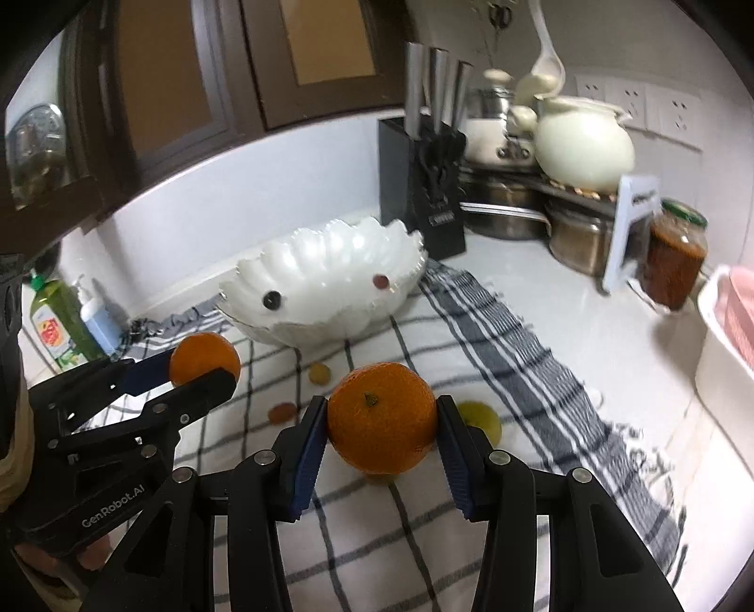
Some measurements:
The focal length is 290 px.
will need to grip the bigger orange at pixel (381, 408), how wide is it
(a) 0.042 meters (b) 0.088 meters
a
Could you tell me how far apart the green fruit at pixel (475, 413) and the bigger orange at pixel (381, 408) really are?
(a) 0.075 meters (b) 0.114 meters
b
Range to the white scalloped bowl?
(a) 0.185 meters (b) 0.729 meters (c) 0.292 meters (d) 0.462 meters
d
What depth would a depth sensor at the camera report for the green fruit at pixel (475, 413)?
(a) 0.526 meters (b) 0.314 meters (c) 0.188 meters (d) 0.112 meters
c
